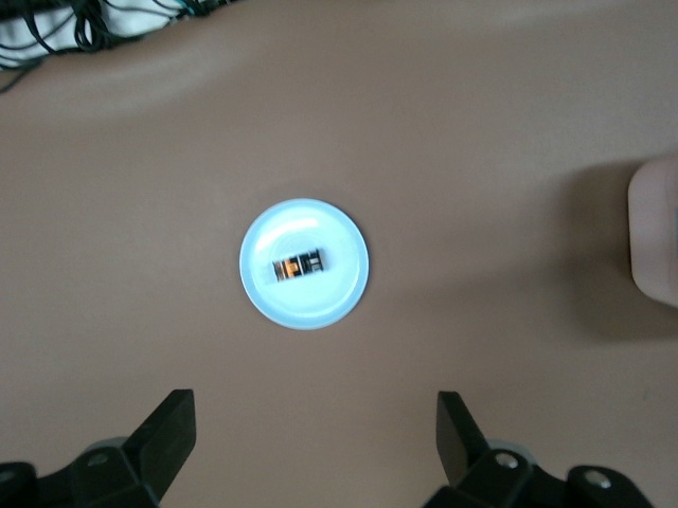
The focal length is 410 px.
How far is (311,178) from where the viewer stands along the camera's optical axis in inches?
23.51

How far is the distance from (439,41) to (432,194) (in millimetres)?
214

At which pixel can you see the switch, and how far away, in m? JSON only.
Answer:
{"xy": [299, 268], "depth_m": 0.596}

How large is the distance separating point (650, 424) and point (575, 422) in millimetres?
106

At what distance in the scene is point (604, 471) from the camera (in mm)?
97

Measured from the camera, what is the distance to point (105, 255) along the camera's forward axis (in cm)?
62.2

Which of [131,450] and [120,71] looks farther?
[120,71]

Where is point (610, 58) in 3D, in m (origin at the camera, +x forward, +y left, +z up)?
(0.563, -0.371, 0.277)

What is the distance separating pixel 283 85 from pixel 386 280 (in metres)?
0.320

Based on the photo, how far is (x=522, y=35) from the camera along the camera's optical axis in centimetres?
56.8

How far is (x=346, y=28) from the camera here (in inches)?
22.83

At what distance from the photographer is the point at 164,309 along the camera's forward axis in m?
0.623

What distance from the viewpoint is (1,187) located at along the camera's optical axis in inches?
24.56

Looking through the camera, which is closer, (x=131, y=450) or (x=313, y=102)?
(x=131, y=450)

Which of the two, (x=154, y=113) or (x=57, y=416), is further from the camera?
(x=57, y=416)

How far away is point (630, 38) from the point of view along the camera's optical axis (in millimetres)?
560

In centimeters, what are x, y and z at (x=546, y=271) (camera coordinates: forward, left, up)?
(58.8, -29.3, -1.9)

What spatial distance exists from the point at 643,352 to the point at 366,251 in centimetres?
42.8
